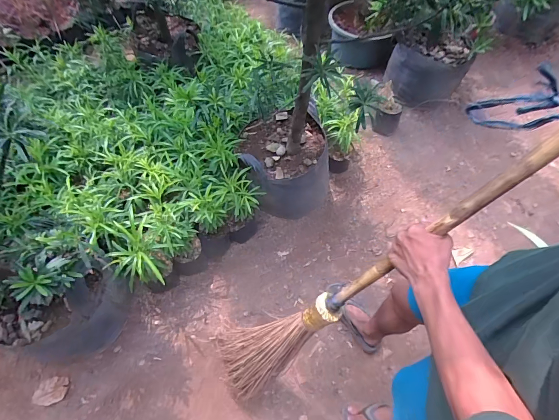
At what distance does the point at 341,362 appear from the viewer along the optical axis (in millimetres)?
1098

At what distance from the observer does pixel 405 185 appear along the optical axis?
1487mm

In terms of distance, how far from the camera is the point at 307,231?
4.365ft

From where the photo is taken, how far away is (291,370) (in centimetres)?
105.5

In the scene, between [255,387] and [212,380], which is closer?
[255,387]

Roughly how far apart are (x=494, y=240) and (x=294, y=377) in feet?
3.285

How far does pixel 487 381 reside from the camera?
316 millimetres

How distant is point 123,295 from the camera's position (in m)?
1.045

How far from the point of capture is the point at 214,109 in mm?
895

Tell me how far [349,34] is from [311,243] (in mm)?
1159

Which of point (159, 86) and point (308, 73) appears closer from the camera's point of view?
point (308, 73)

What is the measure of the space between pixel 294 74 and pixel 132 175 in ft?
2.719

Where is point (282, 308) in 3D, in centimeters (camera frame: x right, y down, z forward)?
(1.2, 36.4, 118.4)

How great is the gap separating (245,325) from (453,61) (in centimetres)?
151.0

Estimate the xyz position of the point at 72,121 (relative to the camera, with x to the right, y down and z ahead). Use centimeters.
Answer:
(-79.5, -34.0, 123.2)

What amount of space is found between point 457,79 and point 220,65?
1.147 meters

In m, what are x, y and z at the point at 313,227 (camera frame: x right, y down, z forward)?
(0.140, 0.074, 1.336)

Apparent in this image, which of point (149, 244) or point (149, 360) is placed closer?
point (149, 244)

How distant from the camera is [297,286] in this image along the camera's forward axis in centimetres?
122.3

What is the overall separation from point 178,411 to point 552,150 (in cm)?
114.5

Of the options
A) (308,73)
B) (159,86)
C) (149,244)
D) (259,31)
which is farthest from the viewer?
(259,31)

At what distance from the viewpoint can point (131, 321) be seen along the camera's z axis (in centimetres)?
114.5

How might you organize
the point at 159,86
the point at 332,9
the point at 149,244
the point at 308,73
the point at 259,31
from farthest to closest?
1. the point at 332,9
2. the point at 259,31
3. the point at 159,86
4. the point at 149,244
5. the point at 308,73
